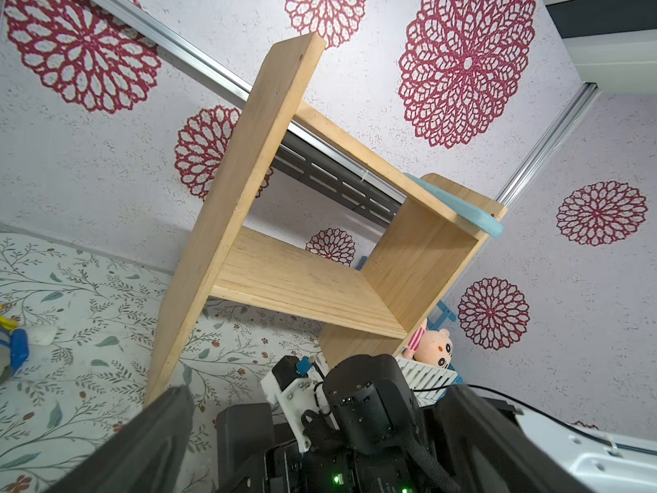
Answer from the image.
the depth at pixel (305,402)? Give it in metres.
0.292 m
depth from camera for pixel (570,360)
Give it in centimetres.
69.7 cm
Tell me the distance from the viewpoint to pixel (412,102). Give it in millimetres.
670 mm
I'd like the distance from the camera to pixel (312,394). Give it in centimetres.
29.6 cm
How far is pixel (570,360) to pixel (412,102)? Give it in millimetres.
720 mm
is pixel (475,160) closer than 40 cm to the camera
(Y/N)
N
